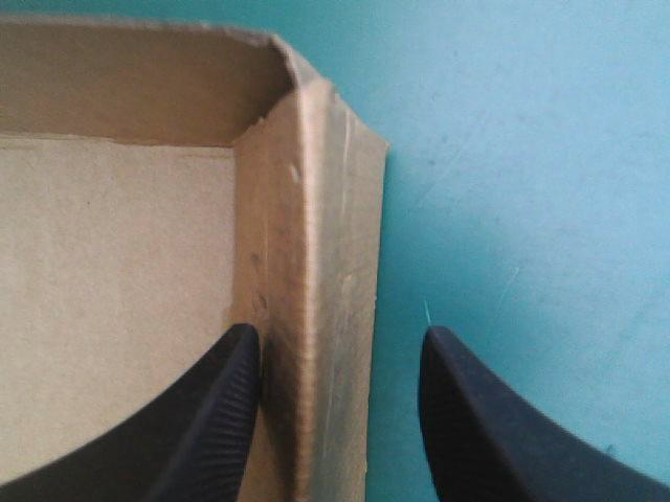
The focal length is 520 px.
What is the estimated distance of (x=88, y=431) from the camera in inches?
8.67

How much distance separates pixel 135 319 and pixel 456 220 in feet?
0.45

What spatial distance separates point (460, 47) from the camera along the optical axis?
19.1cm

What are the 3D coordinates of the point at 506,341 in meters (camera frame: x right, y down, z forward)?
(0.063, 0.042, 0.189)

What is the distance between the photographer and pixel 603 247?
182mm

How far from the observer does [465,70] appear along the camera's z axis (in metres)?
0.19

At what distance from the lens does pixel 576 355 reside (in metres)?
0.18

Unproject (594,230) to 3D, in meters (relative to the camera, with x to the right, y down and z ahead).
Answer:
(0.091, 0.001, 0.183)

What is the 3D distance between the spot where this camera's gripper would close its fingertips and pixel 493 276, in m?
0.09

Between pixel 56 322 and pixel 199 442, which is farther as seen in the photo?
pixel 56 322

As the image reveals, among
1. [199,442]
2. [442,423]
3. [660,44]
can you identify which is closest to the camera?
[199,442]

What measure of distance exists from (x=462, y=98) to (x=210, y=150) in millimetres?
99

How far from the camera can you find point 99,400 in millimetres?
219

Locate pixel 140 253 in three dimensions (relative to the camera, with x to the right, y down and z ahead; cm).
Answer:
(-8.0, 1.1, 21.4)

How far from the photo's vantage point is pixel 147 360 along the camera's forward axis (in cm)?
21.4

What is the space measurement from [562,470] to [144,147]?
0.630 feet

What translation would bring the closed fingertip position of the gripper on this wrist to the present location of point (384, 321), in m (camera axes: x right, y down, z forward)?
(0.018, 0.004, 0.076)

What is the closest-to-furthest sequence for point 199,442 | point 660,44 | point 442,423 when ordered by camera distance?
point 199,442 → point 442,423 → point 660,44

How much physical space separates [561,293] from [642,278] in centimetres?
2.6

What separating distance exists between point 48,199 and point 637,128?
0.23 metres

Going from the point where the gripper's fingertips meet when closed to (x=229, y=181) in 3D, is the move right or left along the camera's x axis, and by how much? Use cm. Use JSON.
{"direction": "left", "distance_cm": 4.3}

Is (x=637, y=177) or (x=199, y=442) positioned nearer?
(x=199, y=442)

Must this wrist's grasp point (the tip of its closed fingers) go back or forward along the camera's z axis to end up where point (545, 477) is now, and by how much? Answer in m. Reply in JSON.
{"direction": "back", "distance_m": 0.057}

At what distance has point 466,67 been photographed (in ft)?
0.63

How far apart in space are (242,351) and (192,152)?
12.6 centimetres

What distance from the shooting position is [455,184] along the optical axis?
0.19m
